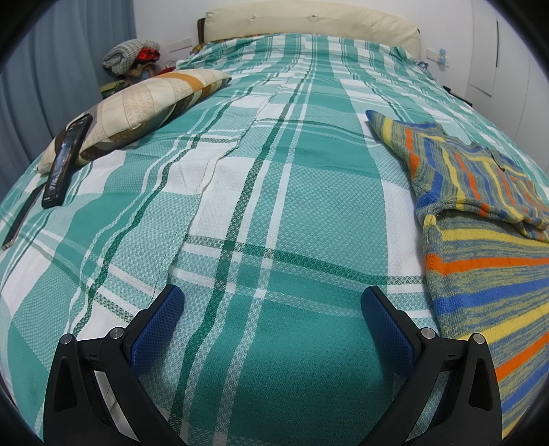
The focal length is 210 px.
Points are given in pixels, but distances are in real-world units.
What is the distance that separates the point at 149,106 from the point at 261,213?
0.759 ft

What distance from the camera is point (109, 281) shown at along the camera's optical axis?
0.097 meters

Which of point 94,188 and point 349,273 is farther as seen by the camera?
point 94,188

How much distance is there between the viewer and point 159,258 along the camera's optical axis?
0.345 feet

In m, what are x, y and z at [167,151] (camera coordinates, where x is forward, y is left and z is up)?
(0.190, 0.105, 0.082)

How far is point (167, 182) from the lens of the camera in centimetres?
15.3

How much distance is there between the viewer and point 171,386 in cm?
7.0

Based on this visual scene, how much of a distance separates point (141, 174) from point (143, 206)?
0.173 feet

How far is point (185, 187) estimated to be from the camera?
146mm

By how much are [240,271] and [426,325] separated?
4.01 inches

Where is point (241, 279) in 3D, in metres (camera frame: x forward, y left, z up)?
(0.100, 0.013, -0.023)

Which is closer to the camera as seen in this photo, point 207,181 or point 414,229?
point 414,229

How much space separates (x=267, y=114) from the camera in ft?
0.772

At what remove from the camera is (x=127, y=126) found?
19.3cm

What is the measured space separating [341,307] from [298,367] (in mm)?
35

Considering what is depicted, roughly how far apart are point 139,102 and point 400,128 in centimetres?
33.3

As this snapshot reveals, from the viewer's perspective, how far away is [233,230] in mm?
117

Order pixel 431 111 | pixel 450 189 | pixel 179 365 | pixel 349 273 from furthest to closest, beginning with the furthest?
1. pixel 431 111
2. pixel 450 189
3. pixel 349 273
4. pixel 179 365

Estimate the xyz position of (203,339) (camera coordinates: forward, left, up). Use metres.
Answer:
(0.085, 0.030, -0.050)

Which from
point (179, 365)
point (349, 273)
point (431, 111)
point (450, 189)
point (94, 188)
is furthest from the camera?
point (431, 111)

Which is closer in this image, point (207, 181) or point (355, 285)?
point (355, 285)

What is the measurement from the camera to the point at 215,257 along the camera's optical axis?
10.7 cm

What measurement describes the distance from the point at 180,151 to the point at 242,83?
361mm
